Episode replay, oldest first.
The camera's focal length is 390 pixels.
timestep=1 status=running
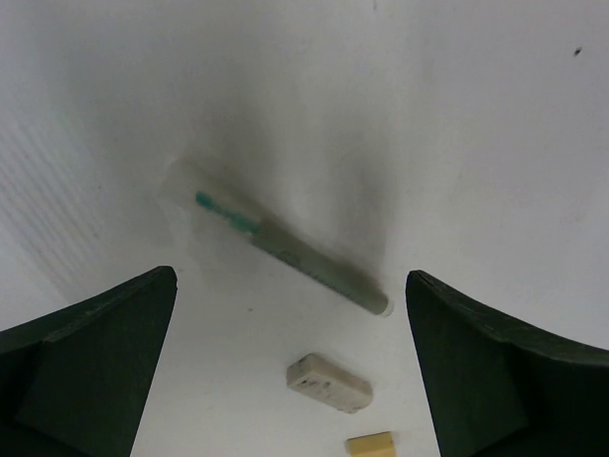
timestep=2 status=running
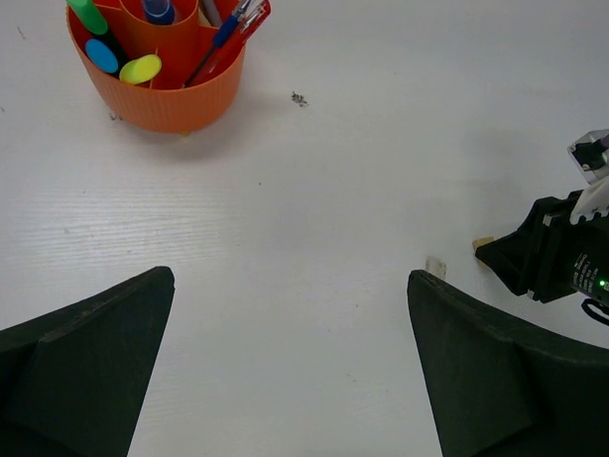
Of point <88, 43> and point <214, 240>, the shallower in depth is point <88, 43>.
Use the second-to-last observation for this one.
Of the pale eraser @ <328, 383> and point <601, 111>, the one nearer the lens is point <601, 111>.
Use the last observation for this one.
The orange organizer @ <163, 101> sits 32.5 cm from the camera.
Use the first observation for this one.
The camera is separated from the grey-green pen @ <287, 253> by 16.3 cm.
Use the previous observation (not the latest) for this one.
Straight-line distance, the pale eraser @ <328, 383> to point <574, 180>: 15.4 cm.
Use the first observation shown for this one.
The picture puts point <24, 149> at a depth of 12.7 cm.
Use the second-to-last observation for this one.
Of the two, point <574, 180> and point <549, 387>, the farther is point <574, 180>.
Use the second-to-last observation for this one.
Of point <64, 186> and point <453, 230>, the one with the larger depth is point <453, 230>.
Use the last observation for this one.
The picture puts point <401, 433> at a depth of 37.6 cm.
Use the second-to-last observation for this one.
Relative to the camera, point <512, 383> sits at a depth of 7.3 cm.
